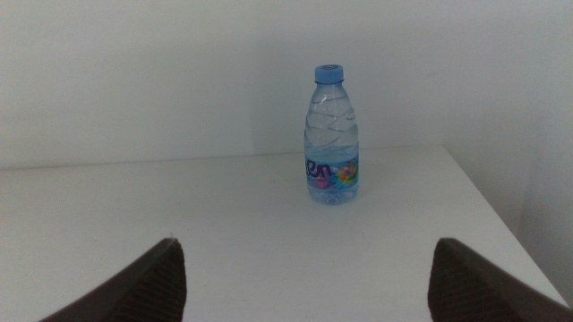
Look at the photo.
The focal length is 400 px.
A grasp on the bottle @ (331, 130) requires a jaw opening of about 62 mm.
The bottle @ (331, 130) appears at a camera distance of 462 mm.
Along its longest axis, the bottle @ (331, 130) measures 166 mm.
